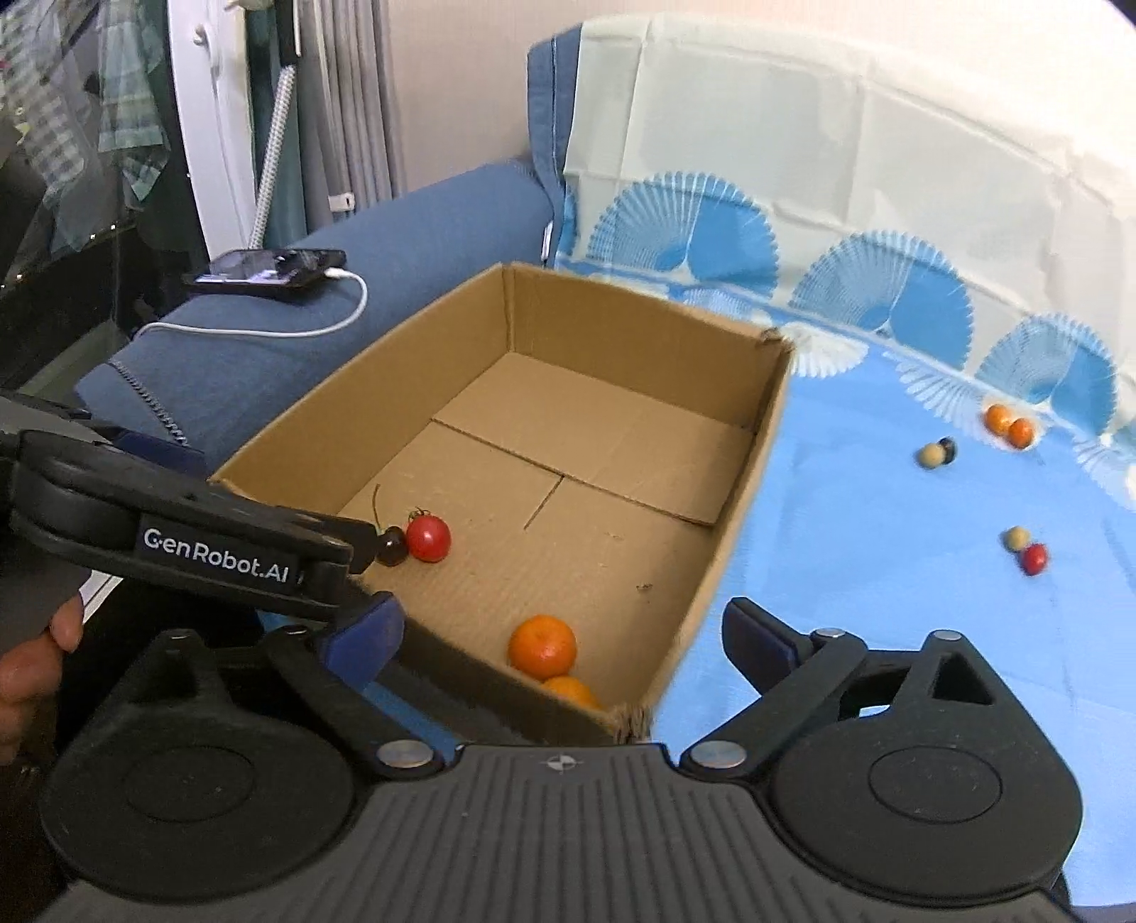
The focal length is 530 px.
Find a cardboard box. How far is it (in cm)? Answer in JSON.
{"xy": [586, 431], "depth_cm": 46.2}
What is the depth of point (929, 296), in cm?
55.9
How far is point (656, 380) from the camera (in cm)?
48.3
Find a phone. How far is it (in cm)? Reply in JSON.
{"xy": [277, 273], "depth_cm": 38.7}
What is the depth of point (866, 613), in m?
0.353
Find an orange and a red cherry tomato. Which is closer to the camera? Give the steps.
Orange: pixel (542, 645), depth ~ 28.2 cm
Red cherry tomato: pixel (427, 537), depth ~ 34.5 cm
Compare the depths: 28.2 < 34.5
Answer: orange
